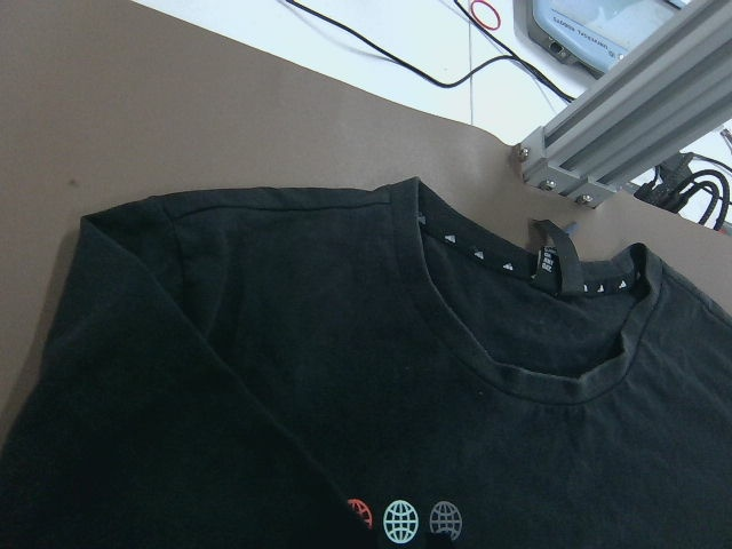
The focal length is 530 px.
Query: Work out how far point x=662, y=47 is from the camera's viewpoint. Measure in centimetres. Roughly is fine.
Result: ~27cm
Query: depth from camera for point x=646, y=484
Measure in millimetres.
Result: ~304mm
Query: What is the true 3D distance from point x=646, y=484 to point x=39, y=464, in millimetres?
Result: ~305mm
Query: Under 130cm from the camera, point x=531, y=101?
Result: Yep
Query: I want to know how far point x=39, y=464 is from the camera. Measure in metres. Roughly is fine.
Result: ~0.19m
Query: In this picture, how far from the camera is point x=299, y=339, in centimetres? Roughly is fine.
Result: ~25cm
